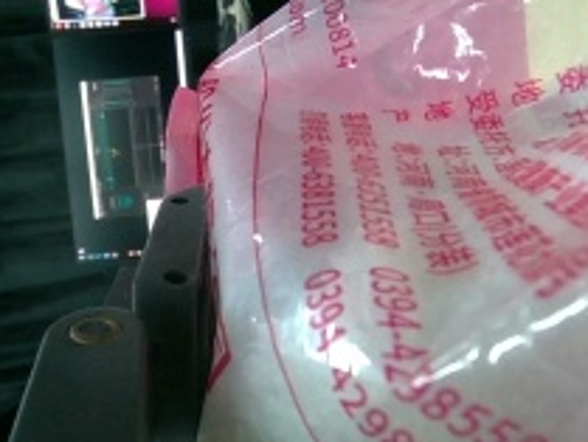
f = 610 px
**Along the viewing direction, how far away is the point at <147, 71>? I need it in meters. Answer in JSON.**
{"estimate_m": 1.93}

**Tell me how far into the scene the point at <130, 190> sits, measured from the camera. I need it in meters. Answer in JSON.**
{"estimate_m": 1.94}

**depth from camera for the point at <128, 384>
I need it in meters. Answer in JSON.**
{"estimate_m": 0.07}

